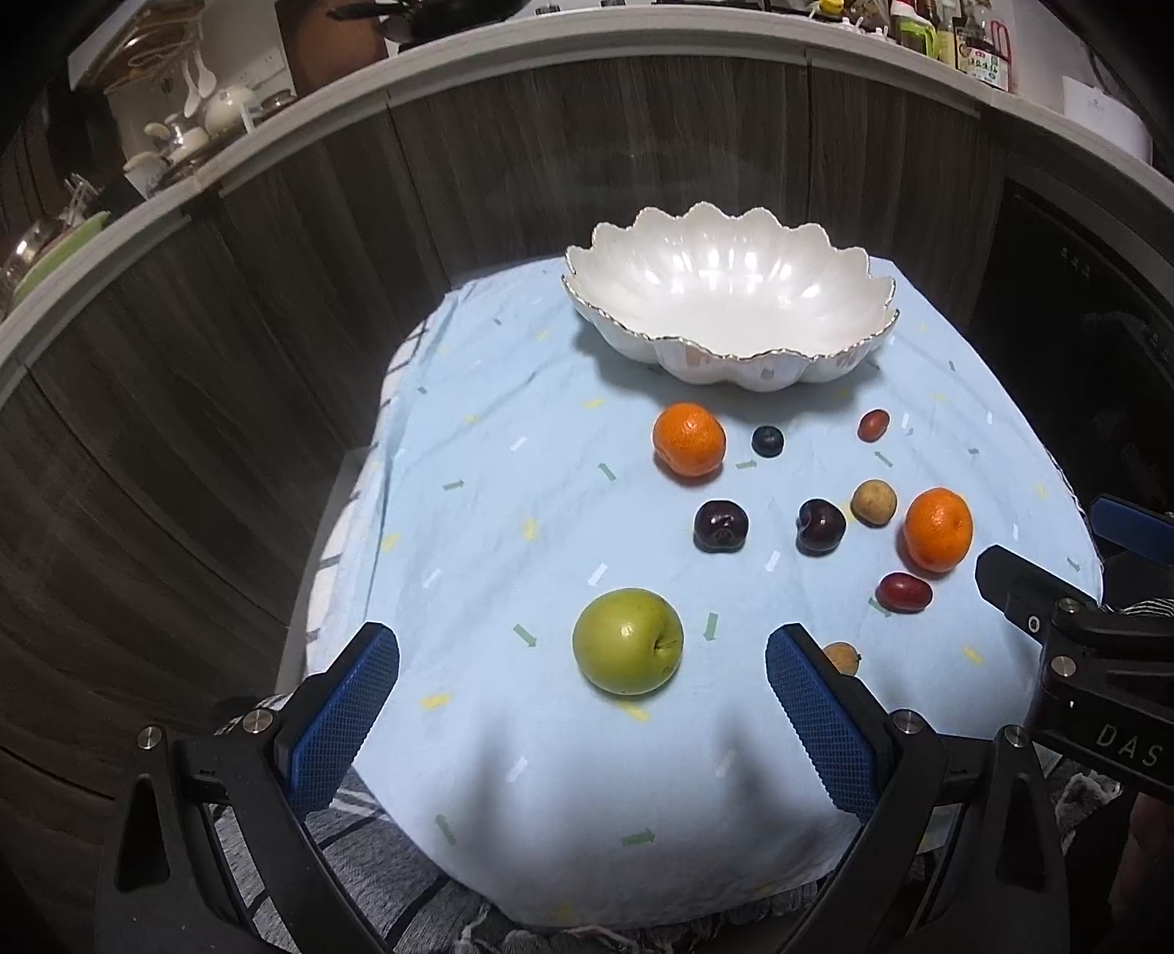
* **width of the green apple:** 4.9 cm
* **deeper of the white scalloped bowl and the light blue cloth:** the white scalloped bowl
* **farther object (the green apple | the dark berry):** the dark berry
